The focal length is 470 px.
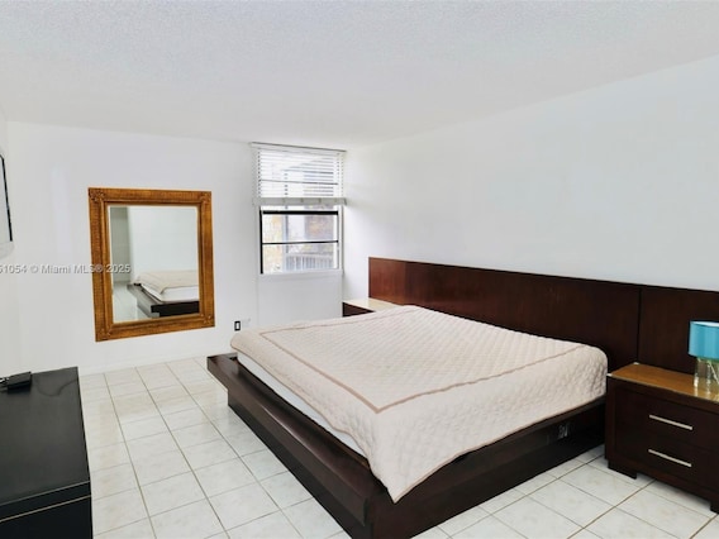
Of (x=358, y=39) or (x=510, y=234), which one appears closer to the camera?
(x=358, y=39)

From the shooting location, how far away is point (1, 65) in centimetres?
283

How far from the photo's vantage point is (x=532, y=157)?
381cm

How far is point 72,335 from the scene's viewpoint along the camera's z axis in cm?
475

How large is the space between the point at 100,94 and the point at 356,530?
334 cm

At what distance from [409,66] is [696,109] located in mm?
1760

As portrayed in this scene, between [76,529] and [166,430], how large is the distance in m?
1.92

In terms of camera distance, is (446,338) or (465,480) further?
(446,338)

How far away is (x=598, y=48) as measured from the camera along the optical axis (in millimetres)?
2561

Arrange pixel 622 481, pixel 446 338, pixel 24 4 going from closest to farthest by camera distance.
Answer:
pixel 24 4 → pixel 622 481 → pixel 446 338

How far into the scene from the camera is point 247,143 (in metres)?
5.54

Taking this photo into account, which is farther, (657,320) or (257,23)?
(657,320)

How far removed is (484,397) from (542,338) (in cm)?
130

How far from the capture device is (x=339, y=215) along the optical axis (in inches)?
251

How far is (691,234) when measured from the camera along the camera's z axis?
2.85m

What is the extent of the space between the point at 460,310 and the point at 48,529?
3575mm

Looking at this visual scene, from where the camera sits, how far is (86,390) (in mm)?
4383

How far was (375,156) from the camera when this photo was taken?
18.7ft

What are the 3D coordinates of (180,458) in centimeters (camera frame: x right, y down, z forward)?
(-116, 123, 311)

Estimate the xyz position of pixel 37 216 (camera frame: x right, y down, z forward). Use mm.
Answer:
(-3000, -490, 4500)

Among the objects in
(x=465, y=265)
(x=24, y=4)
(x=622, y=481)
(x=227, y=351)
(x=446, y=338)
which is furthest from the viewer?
(x=227, y=351)

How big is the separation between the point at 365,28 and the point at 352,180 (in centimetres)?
384

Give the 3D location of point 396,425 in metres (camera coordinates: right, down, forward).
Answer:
(0.17, 0.72, 2.17)
